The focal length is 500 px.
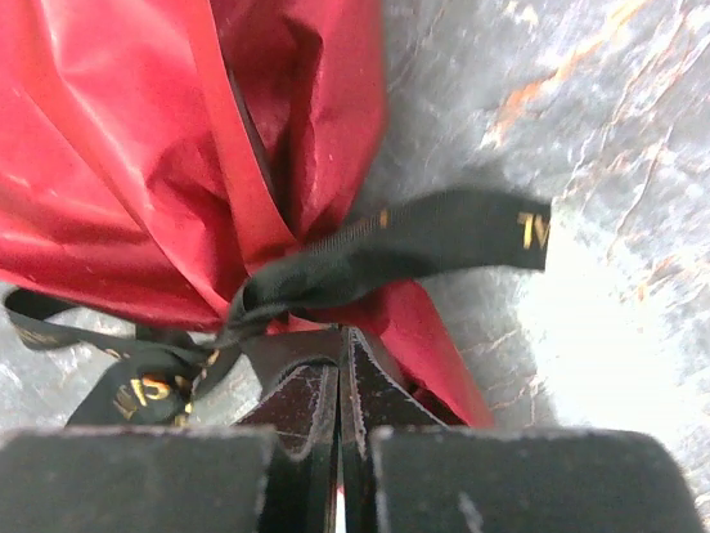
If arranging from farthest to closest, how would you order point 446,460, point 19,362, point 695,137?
point 19,362 > point 695,137 > point 446,460

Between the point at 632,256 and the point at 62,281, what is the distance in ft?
0.78

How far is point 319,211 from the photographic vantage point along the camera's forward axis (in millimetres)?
194

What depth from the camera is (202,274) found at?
19.4 cm

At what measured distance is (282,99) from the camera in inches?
7.72

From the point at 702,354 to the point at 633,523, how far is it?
19.9cm

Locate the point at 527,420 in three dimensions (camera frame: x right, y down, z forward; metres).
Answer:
(0.073, 0.065, 0.211)

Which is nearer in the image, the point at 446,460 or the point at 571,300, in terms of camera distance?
the point at 446,460

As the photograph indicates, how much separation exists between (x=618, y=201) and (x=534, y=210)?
32 millimetres

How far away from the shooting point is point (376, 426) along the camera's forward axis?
7.9cm

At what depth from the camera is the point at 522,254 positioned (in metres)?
0.20

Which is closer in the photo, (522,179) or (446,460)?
(446,460)

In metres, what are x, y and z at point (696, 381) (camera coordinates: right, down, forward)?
(0.132, 0.044, 0.193)

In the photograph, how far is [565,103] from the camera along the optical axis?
0.19 m

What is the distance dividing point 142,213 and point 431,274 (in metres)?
0.11

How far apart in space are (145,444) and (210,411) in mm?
229

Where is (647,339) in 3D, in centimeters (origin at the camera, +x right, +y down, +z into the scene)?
(11.4, 2.8, 19.6)

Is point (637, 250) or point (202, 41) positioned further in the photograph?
point (637, 250)

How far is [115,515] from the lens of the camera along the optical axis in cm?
3.0

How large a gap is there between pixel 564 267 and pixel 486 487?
18.4cm

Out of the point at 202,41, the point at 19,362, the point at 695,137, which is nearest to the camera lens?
the point at 202,41

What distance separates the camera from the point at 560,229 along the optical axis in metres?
0.20

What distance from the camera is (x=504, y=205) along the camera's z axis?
188 mm
